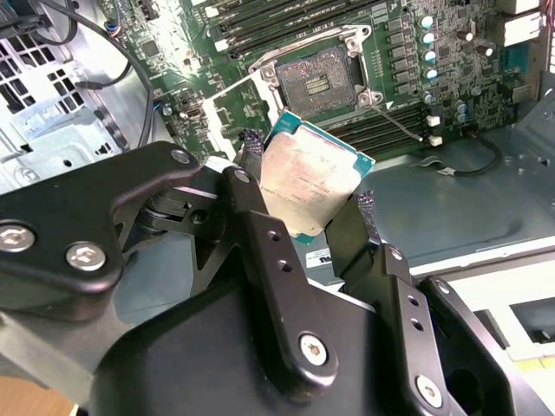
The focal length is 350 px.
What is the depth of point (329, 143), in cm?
14.0
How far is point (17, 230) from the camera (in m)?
0.060
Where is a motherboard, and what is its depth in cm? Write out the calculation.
Position in the image: (365, 68)
Endpoints: (152, 80), (523, 80)
Size in the image = 523 − 152 = 371 px
Physical size ≈ 30.9 cm
Distance = focal length × physical size ÷ size in the image = 350 × 30.9 ÷ 371 = 29.2 cm
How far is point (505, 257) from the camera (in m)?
0.204
